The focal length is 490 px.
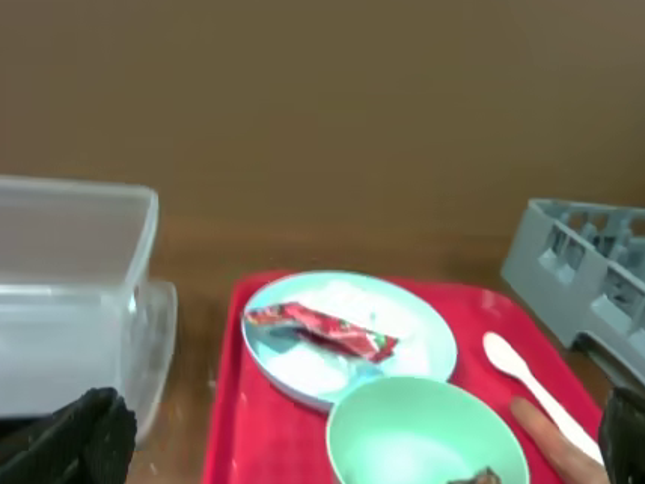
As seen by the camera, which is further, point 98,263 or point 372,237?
point 372,237

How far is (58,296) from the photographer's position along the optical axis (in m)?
0.444

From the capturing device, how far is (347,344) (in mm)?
365

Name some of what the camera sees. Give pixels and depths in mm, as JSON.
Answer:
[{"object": "plate", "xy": [309, 368], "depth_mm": 382}, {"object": "lump bowl", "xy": [410, 436], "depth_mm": 335}]

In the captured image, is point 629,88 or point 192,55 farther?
point 629,88

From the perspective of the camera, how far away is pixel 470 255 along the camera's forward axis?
25.42 inches

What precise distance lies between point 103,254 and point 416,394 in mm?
296

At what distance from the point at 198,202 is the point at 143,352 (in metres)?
0.262

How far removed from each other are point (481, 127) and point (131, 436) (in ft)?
1.988

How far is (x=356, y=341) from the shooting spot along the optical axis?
0.364 metres

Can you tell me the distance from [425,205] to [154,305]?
0.377 meters

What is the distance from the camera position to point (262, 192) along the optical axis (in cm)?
61.7

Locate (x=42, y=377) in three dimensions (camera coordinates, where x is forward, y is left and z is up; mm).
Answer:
(309, 168, -82)

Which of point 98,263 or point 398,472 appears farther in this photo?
point 98,263

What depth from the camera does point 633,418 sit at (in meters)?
0.079

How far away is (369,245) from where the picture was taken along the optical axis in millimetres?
631

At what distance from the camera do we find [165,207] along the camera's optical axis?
60.6 cm

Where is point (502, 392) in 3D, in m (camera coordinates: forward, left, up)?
(0.397, -0.151, -0.127)
